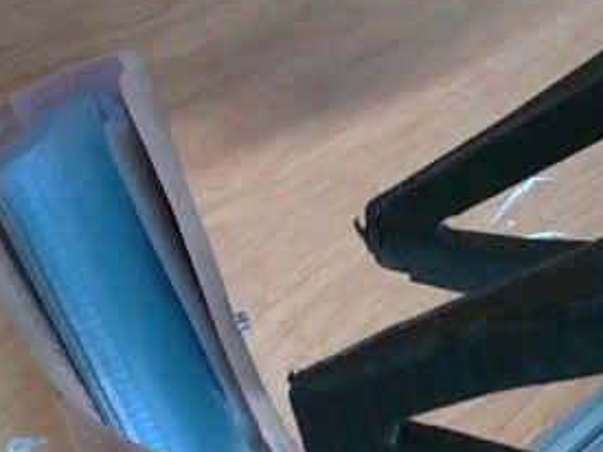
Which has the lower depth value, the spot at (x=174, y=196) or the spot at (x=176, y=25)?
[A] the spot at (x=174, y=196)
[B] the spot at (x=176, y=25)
[A] the spot at (x=174, y=196)

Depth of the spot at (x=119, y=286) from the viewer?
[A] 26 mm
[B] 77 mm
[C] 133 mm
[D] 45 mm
[C] 133 mm

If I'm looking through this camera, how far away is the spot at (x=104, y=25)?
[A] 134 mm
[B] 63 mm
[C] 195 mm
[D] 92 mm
[C] 195 mm

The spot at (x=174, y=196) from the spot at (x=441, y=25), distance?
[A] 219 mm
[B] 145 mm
[B] 145 mm

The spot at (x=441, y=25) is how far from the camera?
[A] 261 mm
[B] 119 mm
[A] 261 mm

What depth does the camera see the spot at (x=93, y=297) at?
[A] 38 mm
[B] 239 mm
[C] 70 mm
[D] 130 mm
[D] 130 mm

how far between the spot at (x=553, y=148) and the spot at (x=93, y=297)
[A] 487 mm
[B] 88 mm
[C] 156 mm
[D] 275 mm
[B] 88 mm

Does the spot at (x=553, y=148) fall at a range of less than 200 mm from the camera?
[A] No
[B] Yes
[B] Yes

